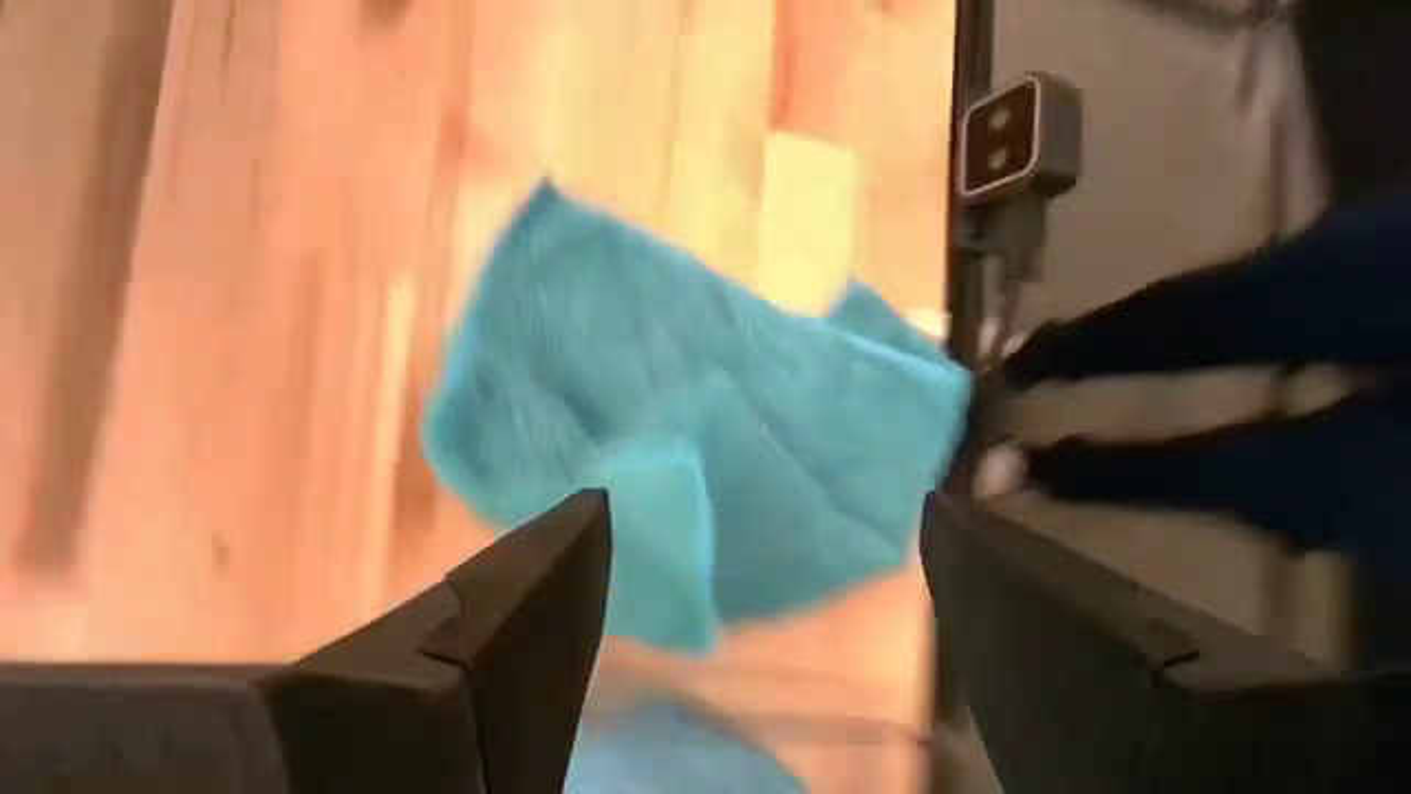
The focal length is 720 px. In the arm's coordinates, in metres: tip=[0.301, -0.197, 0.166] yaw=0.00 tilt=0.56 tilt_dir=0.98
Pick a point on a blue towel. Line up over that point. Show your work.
Blue towel: pixel (757, 420)
Spot straight below the gripper: (583, 497)
Offset right in the image: about 0.067 m
Offset up in the image: about 0.031 m
Image right, in the arm's axes = (cos(yaw), sin(yaw)) = (cos(0.00), sin(0.00)) = (1.000, 0.000)
Image up, in the arm's axes = (-sin(yaw), cos(yaw)) = (0.000, 1.000)
Move = offset right * image right + offset up * image up = 0.067 * (1.000, 0.000) + 0.031 * (0.000, 1.000) = (0.067, 0.031) m
Target = tip + move = (0.301, -0.197) + (0.067, 0.031) = (0.368, -0.166) m
Distance to move = sqrt(0.067^2 + 0.031^2) = 0.074 m
Lined up before the move (within 0.02 m)? 0.074 >= 0.02, so no
